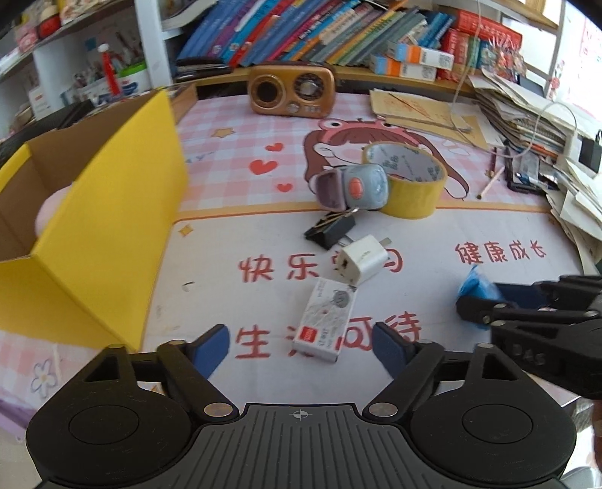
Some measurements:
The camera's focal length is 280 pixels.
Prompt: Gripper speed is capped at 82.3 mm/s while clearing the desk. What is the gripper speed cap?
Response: 82.3 mm/s

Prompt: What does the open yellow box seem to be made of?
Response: Cardboard

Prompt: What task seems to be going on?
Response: Robot grippers seem to be picking up small items from a desk, perhaps to put them in a box.

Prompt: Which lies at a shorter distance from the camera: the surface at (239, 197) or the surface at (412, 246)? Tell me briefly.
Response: I'd say the surface at (412, 246).

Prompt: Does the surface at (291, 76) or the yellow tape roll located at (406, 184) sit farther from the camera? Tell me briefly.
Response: That's the surface at (291, 76).

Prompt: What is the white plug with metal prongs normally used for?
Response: It is normally used to charge devices from a wall socket.

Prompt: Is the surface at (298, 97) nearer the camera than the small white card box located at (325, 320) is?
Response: no

